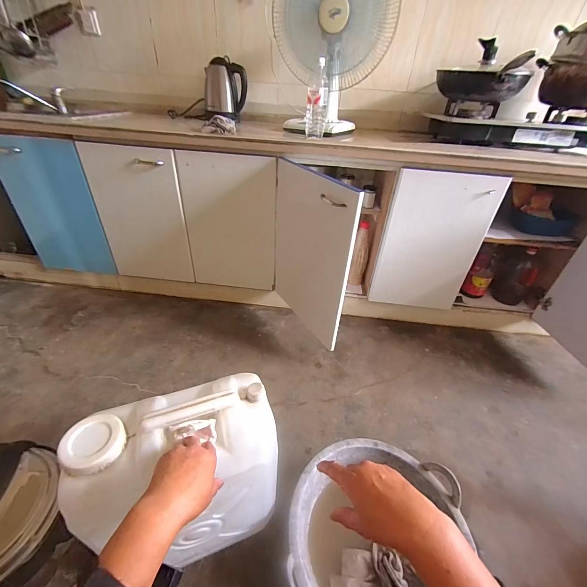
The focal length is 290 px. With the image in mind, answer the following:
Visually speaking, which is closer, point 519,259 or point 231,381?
point 231,381

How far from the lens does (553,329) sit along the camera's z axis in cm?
118.6

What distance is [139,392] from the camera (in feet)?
3.16

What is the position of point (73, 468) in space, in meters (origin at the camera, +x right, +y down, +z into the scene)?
(-0.311, 0.247, 0.409)

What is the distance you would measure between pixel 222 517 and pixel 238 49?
1.66m

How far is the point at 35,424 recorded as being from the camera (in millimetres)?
853

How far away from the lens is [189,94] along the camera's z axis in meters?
1.38

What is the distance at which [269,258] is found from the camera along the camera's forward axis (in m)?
1.24

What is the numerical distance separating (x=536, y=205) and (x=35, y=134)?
1914 millimetres

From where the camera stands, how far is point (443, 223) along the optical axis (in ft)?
3.58

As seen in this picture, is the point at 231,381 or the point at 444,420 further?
the point at 444,420

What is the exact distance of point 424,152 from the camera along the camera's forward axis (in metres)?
0.95

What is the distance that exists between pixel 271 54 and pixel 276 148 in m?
0.57

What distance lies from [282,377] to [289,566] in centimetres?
53.7

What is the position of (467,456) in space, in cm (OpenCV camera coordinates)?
(52.6, 49.3, 87.7)

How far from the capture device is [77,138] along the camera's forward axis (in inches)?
41.53

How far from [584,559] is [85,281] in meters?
1.92

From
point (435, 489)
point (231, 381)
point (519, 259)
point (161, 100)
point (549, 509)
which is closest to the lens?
point (231, 381)

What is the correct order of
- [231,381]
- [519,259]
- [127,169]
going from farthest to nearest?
[519,259], [127,169], [231,381]

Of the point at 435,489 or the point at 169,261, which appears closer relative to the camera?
the point at 435,489

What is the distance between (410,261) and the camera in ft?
3.91

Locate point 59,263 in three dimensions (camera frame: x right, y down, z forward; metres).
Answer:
(-1.050, -0.134, 1.297)

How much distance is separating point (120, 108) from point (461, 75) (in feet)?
4.90
